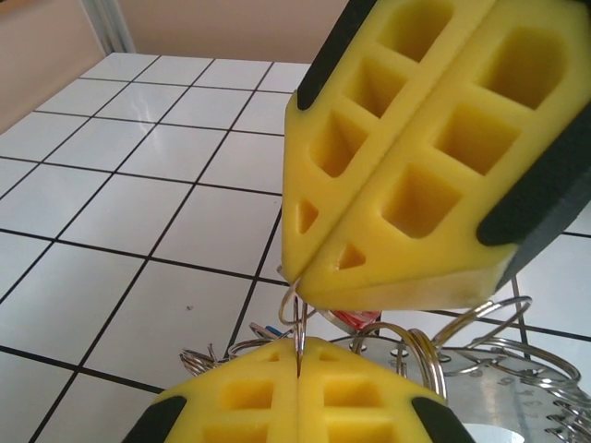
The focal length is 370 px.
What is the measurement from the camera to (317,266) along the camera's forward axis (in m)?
0.070

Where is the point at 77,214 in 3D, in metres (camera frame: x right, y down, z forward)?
(-0.218, -0.009, 0.364)

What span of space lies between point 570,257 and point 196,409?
337 millimetres

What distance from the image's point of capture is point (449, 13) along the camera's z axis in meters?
0.061

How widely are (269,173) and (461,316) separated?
0.228 metres

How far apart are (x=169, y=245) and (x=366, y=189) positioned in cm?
29.3

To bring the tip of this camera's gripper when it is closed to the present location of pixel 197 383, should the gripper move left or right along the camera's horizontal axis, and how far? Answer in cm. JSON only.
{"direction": "left", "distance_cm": 2.0}

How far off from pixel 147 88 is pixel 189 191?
10.14 inches

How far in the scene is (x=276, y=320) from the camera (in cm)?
27.3

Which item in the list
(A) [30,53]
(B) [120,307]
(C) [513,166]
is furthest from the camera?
(A) [30,53]

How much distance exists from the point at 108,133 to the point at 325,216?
0.472 meters

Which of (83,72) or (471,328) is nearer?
(471,328)

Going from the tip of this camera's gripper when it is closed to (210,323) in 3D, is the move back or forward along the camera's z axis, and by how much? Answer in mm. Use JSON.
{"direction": "forward", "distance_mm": 180}

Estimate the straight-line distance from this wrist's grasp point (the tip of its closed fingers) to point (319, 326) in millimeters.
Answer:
179

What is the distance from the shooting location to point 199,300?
28.8 centimetres

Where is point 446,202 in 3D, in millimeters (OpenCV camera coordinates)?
(25, -3, 60)

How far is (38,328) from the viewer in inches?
10.99

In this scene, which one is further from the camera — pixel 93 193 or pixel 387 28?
pixel 93 193

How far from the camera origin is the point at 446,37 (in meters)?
0.059

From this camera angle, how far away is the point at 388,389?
0.067 m

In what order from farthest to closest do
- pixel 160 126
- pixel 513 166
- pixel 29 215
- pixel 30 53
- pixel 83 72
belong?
pixel 83 72
pixel 30 53
pixel 160 126
pixel 29 215
pixel 513 166

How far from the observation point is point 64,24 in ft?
1.908

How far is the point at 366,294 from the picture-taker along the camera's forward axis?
2.67 inches

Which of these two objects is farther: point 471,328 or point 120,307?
point 120,307

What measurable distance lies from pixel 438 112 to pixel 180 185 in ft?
1.167

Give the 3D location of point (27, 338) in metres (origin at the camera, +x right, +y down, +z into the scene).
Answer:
(-0.202, 0.087, 0.273)

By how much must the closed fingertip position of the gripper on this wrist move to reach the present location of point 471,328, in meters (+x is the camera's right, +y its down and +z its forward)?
(0.126, 0.041, 0.166)
